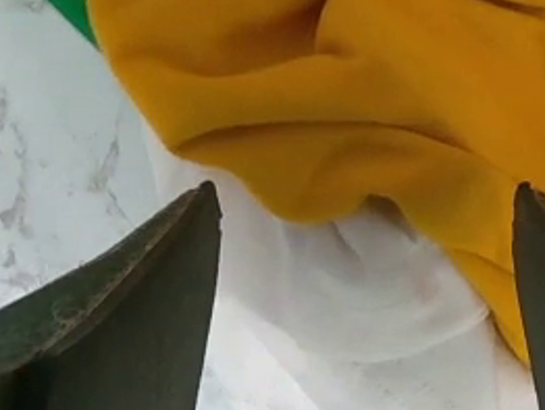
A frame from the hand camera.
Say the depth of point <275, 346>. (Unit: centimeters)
Maybe 17.9 cm.

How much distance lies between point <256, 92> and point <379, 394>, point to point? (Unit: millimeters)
About 71 mm.

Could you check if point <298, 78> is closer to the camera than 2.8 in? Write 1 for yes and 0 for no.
0

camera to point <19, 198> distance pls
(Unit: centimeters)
Roughly 24.7 cm.

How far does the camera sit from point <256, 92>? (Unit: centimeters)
It's about 16.2 cm away.

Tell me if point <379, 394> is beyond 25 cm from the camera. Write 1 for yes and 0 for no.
0

